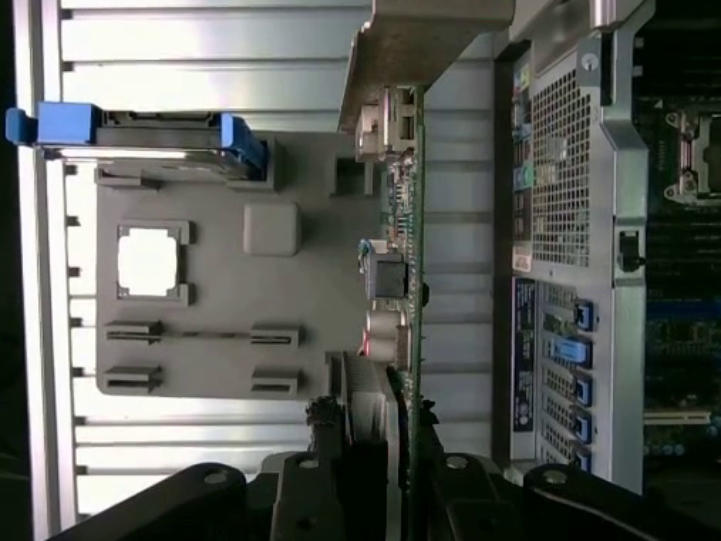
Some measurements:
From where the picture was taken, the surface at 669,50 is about 416 millimetres away.
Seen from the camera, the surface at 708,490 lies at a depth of 401 millimetres.
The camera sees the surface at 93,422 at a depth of 444 millimetres.
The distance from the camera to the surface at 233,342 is 416 millimetres.
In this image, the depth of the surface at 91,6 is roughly 419 millimetres.
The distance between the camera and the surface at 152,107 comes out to 426 millimetres.
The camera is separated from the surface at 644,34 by 411 millimetres.
